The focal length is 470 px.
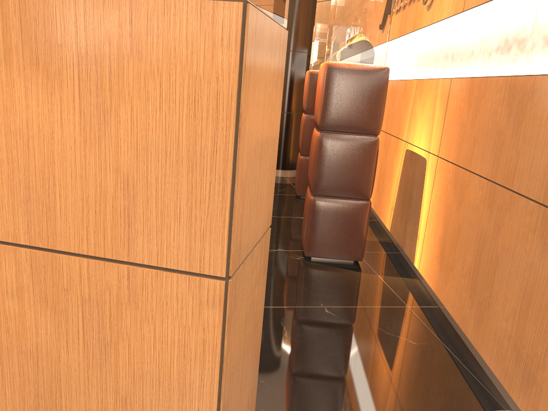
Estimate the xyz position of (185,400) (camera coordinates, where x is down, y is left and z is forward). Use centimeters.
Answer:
(42, 19, 102)

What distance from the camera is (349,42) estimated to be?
131 inches

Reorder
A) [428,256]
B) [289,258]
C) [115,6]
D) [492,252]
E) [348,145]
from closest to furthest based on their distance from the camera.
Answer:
[115,6] → [492,252] → [428,256] → [348,145] → [289,258]

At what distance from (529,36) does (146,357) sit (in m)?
2.13

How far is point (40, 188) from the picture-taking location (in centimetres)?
97

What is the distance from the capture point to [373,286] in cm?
333

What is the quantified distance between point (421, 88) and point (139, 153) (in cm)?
325

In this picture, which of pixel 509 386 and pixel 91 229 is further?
pixel 509 386

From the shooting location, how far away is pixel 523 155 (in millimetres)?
2108

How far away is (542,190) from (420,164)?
1.67 metres

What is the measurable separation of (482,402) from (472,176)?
3.81 feet

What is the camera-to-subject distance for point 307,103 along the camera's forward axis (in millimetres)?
5431

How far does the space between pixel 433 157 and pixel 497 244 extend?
1154 millimetres

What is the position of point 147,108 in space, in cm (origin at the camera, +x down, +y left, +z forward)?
(-18, 24, 89)

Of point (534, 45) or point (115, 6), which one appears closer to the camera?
point (115, 6)

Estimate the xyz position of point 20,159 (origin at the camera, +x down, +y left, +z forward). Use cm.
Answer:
(-9, 52, 97)

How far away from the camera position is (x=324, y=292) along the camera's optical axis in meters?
3.16

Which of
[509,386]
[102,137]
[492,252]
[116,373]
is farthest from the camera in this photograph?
[492,252]

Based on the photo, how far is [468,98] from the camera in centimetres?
277

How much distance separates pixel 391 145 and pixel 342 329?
2351 millimetres

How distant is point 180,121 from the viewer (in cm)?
88

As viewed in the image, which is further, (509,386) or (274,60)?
(509,386)

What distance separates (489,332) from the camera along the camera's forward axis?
7.47 feet
